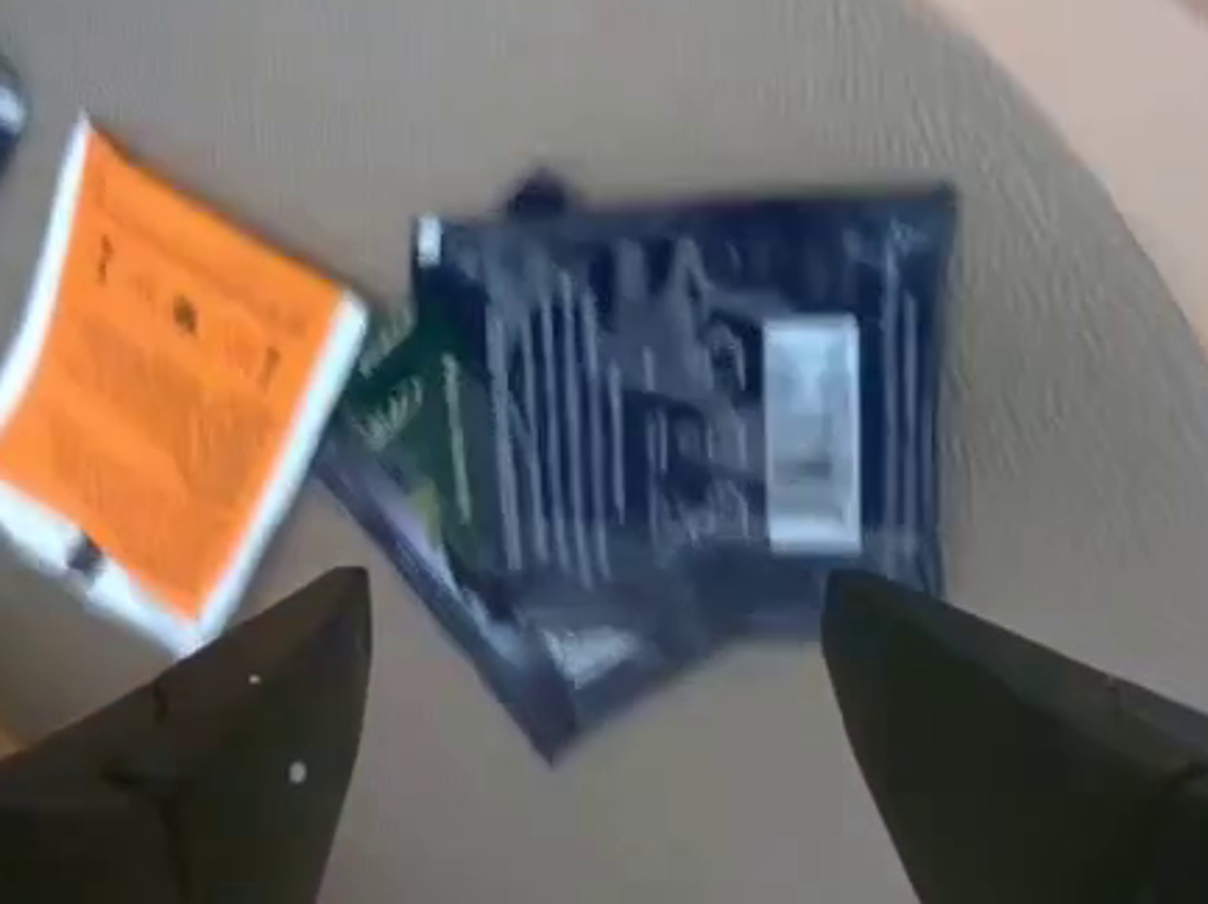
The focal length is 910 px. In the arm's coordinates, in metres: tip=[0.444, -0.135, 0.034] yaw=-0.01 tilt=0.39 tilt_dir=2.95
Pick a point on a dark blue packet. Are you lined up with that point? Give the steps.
Dark blue packet: at (684, 422)
Going straight down, the gripper lands at: (664, 527)
Error right in the image ≈ 0.002 m
Error up in the image ≈ 0.017 m
Image right, in the arm's axes = (cos(yaw), sin(yaw)) = (cos(-0.01), sin(-0.01)) = (1.000, -0.010)
Image up, in the arm's axes = (-sin(yaw), cos(yaw)) = (0.010, 1.000)
Move = error right * image right + error up * image up = 0.002 * (1.000, -0.010) + 0.017 * (0.010, 1.000) = (0.002, 0.017) m
Goal = tip + move = (0.444, -0.135) + (0.002, 0.017) = (0.446, -0.118) m
Length of the move = sqrt(0.002^2 + 0.017^2) = 0.017 m
Lined up (within 0.02 m)? 0.017 < 0.02, so yes
